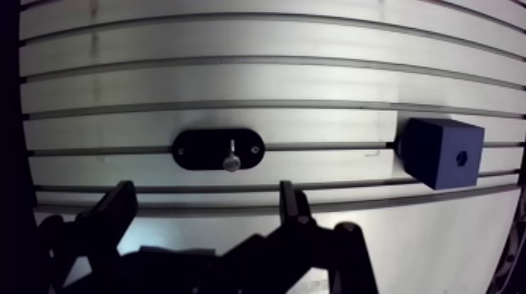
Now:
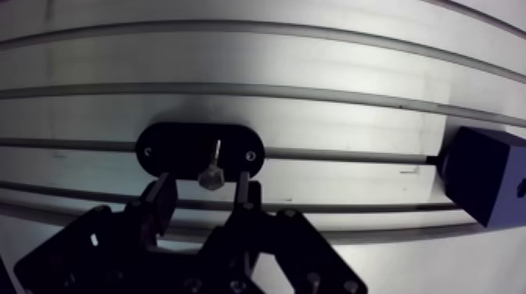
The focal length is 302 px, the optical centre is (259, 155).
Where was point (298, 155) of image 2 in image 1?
[289, 148]
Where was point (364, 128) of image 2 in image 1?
[334, 125]
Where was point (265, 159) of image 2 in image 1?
[265, 152]
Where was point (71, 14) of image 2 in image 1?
[114, 51]
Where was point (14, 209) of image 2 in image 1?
[62, 209]
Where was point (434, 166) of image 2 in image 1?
[392, 150]
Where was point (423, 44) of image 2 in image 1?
[375, 60]
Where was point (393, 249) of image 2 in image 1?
[367, 215]
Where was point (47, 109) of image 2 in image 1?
[96, 124]
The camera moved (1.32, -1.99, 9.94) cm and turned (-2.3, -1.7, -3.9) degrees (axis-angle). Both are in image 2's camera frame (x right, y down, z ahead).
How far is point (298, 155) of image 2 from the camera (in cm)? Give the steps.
Match in image 1: (289, 148)
Lens distortion: small
With the camera's turn undone = (289, 148) rotated by (2.3, 1.7, 3.9) degrees = (299, 138)
Disparity in y = 138 - 155 = -17 px
Pixels from centre = 138 - 155 = -17 px
Depth = (focal length · move down - pixels from centre · move ahead) / disparity = (302 · (-1.99) - (-17) · 9.94) / (-17) = (-600.98 - (-168.98)) / (-17) = -432 / (-17) = 25.4 cm
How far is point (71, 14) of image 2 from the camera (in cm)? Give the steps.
Match in image 1: (114, 51)
Lens distortion: too large to triangulate
Depth ≈ 19.9 cm
